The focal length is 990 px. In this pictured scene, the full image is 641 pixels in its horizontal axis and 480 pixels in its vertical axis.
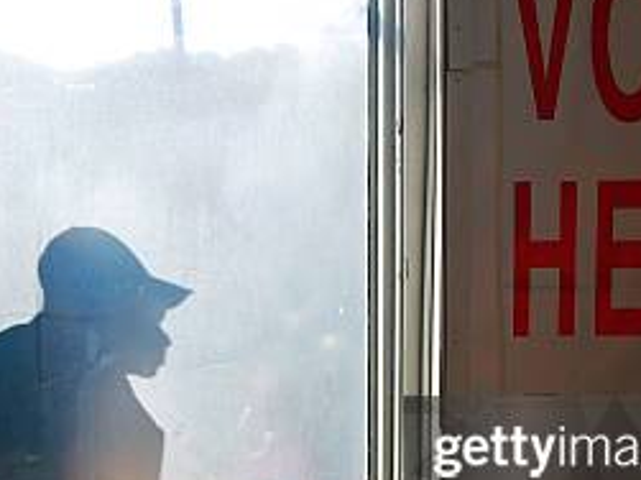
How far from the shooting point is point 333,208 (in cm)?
171

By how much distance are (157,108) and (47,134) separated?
193 millimetres

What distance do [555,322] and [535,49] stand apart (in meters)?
0.42

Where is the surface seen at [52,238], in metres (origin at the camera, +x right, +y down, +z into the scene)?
(-0.46, 0.00, 1.68)

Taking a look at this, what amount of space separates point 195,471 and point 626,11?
103cm

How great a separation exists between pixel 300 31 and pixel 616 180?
0.57 m

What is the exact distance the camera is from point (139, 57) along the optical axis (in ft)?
5.51

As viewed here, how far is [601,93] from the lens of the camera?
1.57m

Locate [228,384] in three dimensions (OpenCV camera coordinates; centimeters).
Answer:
(-16, 25, 171)

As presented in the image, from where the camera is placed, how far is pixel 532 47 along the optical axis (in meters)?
1.56

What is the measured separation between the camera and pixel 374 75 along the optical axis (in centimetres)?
168

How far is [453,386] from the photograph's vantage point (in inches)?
61.6

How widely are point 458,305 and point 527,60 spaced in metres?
0.39

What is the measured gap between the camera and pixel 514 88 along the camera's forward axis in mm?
1553

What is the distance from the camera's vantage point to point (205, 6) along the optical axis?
1678 mm

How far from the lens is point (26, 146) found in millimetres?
1675

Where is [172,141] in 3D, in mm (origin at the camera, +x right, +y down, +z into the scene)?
(-254, -167, 1689)

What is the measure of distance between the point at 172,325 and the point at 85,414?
223 mm
